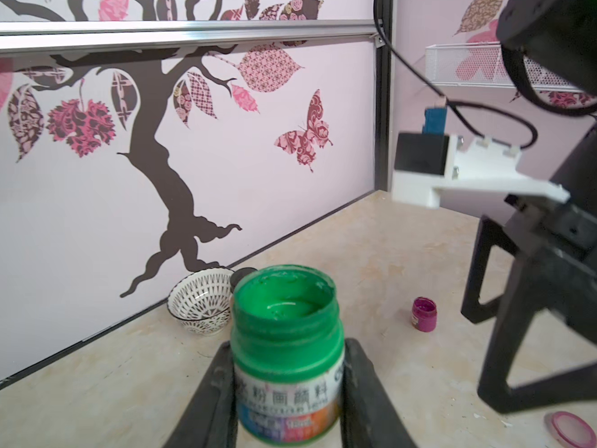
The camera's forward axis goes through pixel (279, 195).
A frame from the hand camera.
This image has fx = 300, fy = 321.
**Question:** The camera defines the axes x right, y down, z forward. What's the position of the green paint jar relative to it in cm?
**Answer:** (0.1, 3.2, 7.2)

